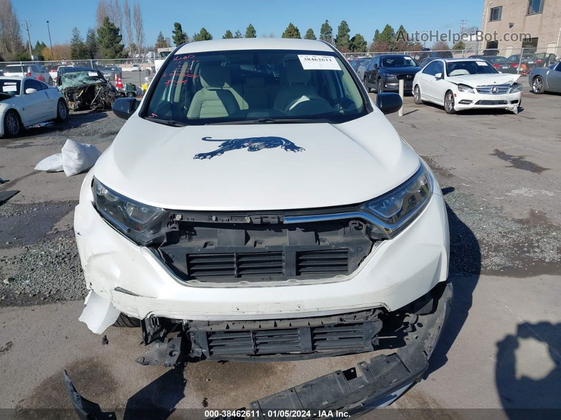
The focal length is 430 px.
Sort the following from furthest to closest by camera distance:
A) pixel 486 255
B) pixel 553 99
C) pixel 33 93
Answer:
pixel 553 99
pixel 33 93
pixel 486 255

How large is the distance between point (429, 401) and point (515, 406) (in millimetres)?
464

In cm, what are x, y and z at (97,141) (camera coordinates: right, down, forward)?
(-443, -166, 1053)

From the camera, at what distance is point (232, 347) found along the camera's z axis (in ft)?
7.15

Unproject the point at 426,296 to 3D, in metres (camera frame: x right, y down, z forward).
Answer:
(0.78, 0.46, 2.31)

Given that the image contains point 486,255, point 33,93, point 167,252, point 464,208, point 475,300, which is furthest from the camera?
point 33,93

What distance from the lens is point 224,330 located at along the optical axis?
211cm

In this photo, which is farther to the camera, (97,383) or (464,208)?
(464,208)

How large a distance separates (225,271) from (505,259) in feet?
9.96

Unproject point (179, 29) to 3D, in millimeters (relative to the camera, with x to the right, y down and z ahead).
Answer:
(-16419, -29390, 70938)

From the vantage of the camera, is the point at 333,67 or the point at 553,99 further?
the point at 553,99

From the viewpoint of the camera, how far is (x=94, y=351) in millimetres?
2883

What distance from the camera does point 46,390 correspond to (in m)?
2.56

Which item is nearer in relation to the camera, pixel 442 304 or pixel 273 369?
pixel 442 304

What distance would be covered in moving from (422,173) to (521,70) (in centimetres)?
2918

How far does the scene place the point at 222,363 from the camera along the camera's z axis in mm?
2738

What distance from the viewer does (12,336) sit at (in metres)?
3.05

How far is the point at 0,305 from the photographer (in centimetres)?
346

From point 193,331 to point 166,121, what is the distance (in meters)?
1.68

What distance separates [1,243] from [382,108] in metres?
4.14

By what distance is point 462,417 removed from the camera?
232 centimetres

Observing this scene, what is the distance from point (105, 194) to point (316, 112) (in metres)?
1.71

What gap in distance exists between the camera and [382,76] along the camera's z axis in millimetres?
17750
